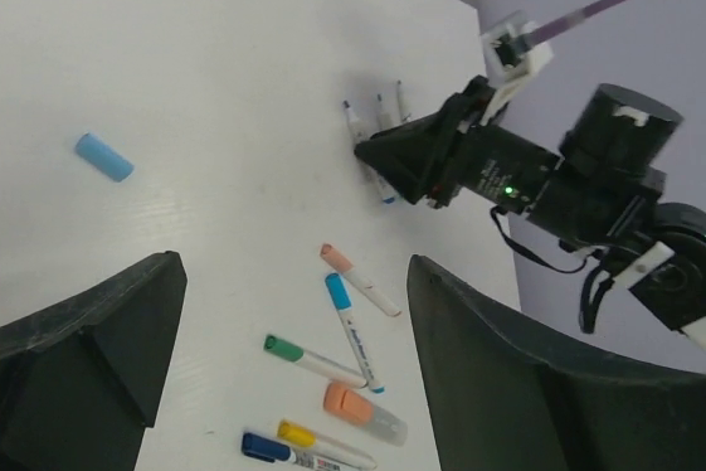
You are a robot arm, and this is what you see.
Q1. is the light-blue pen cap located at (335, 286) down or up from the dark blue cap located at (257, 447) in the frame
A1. Up.

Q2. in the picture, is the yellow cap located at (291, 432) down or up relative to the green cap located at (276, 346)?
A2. Down.

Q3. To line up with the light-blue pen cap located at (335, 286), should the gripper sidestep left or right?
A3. Right.

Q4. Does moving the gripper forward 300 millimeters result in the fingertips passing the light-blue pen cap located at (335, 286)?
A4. Yes.

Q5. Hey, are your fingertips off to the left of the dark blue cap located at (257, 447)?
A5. No.

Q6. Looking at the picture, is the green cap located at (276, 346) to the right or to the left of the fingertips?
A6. Left.

